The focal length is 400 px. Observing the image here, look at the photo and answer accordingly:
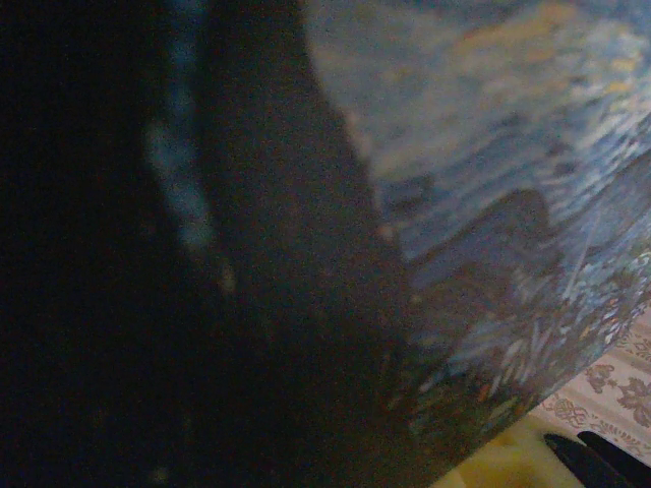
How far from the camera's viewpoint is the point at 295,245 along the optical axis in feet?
0.129

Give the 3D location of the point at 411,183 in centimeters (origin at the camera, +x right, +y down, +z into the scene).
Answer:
(0.9, -0.7, 4.4)

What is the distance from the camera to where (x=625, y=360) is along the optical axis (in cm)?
61.7

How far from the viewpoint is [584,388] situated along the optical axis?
0.617 m

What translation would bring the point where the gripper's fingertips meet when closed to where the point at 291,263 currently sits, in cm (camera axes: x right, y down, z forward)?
(-0.6, -3.2, -5.4)

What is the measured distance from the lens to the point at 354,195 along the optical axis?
0.135ft

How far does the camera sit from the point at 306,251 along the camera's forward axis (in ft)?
0.132

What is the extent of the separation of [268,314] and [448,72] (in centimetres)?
3.1

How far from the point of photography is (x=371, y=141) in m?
0.040

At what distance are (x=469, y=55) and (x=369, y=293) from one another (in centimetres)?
2.8

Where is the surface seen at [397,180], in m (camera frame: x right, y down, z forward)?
(0.007, -0.007, 0.043)

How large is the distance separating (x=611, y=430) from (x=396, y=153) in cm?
73.8

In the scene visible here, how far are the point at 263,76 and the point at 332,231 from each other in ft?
0.053

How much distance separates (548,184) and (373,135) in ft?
0.106

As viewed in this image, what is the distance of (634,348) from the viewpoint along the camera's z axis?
2.035 ft

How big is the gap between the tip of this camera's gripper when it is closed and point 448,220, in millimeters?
60

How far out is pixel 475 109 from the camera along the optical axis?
0.046m

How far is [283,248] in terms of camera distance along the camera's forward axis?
0.039 m

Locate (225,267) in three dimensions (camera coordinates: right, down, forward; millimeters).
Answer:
(-10, 2, 36)
